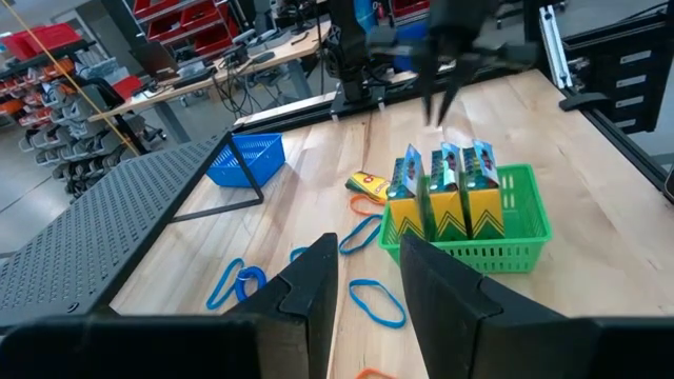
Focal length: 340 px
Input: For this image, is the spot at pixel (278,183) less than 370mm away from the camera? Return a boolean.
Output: False
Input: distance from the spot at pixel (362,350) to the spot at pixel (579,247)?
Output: 230mm
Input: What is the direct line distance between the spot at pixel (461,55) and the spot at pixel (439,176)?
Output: 147mm
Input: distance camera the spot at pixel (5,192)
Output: 3583mm
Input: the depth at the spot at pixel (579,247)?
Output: 326mm
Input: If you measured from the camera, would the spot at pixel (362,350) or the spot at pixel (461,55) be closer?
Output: The spot at pixel (362,350)
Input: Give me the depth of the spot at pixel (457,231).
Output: 323mm
